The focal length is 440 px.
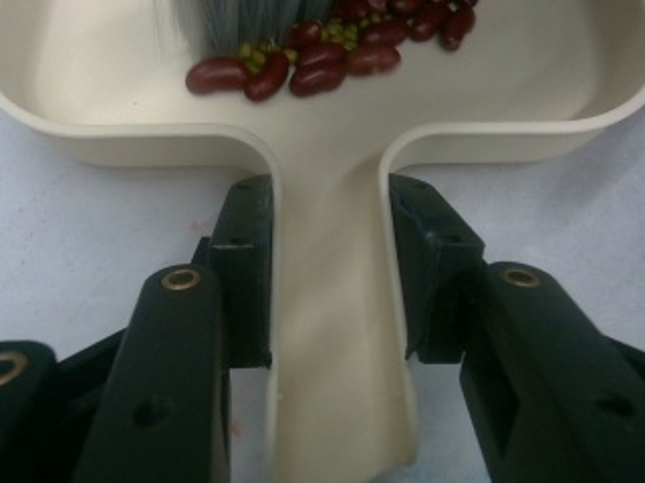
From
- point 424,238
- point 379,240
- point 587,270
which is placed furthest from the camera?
point 587,270

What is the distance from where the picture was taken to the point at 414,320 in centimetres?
7.8

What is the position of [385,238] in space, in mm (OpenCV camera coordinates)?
(13, -1, 89)

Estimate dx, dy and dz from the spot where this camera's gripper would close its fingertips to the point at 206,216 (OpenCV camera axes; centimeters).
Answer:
(-3.3, -0.2, 1.3)

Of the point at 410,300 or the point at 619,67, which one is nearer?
the point at 410,300

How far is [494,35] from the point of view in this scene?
5.06 inches

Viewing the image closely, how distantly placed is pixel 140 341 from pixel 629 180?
0.447 feet

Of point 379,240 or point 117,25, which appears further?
point 117,25

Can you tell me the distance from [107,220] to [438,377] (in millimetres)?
97

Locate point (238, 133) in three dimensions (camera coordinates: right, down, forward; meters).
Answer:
(-0.017, -0.022, 0.089)

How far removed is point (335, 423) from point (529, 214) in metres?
0.078

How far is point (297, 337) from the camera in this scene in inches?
3.89

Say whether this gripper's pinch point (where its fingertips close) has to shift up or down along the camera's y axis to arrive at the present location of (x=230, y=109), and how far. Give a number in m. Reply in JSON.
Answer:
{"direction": "up", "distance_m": 0.031}

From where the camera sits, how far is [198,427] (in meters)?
0.042

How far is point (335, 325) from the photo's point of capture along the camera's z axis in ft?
0.327

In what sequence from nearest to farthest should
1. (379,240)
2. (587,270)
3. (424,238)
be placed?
(424,238) < (379,240) < (587,270)

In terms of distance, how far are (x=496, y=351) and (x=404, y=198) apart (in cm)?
3.5

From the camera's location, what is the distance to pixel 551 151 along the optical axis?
105mm

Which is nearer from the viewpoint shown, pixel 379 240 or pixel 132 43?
pixel 379 240

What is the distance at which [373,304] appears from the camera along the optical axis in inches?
3.92

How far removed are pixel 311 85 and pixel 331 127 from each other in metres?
0.013

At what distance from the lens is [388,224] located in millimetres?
88

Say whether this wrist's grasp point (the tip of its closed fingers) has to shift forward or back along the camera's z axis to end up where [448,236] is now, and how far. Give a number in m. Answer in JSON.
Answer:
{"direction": "back", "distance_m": 0.038}

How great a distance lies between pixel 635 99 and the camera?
96 mm

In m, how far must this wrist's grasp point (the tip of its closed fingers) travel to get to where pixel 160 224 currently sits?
0.047

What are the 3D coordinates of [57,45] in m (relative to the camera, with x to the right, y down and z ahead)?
(-0.076, -0.056, 0.121)

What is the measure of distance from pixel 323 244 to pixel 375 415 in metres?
0.040
